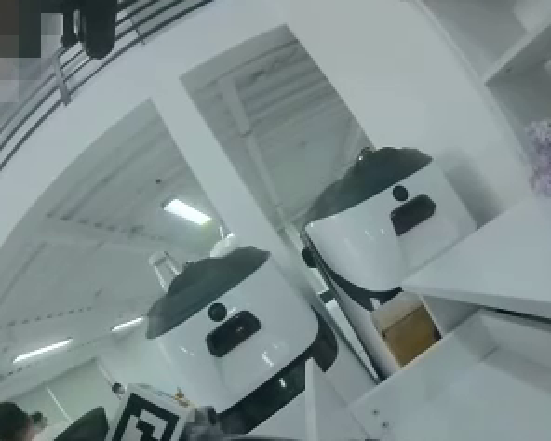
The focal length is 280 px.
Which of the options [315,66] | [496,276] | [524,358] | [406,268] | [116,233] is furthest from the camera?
[116,233]

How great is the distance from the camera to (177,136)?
5.998 feet

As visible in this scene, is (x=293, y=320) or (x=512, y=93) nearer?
(x=512, y=93)

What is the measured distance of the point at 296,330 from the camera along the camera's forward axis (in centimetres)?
83.0

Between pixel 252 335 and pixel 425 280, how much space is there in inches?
23.70

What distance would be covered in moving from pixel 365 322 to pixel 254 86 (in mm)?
2450

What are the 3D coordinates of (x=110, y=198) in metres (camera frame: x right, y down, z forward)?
(-1.645, -0.285, 2.897)

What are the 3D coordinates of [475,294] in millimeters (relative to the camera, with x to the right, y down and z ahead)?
(185, 61, 212)

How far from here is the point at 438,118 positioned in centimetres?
98.4

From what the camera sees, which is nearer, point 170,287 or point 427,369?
point 427,369

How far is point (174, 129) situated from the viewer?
1.838 meters

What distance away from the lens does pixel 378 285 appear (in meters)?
0.812

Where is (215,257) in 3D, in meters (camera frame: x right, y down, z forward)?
(-0.194, 0.113, 0.928)

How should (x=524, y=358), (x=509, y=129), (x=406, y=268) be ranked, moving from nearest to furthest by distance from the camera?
1. (x=524, y=358)
2. (x=509, y=129)
3. (x=406, y=268)

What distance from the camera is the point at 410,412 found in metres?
0.348

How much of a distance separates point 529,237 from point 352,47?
1.361m

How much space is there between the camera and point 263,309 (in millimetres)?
844

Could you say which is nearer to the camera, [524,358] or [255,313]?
[524,358]

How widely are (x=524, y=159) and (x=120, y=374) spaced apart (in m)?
6.711

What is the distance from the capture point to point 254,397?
2.427ft

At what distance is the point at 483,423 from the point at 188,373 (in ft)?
2.608

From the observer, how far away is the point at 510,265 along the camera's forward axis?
0.213m

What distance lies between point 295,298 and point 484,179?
814 mm
